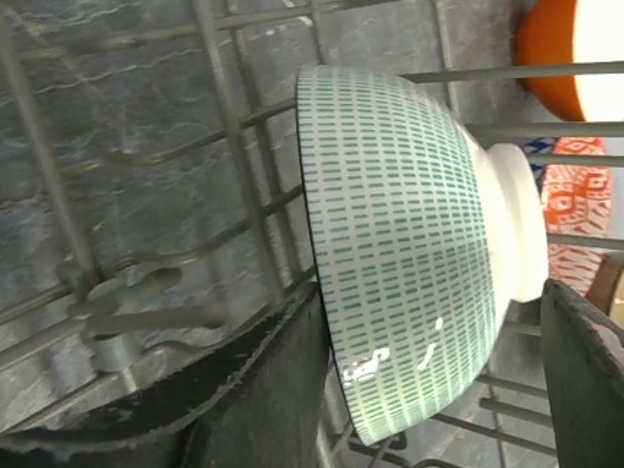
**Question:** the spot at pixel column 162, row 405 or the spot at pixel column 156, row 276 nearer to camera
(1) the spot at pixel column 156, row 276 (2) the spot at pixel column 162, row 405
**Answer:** (2)

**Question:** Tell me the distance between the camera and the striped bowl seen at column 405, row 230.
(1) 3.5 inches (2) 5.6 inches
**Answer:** (2)

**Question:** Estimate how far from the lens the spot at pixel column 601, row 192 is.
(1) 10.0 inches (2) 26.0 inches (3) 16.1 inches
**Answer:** (3)

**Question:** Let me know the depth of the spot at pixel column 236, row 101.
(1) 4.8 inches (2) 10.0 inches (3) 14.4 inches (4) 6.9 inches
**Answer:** (2)

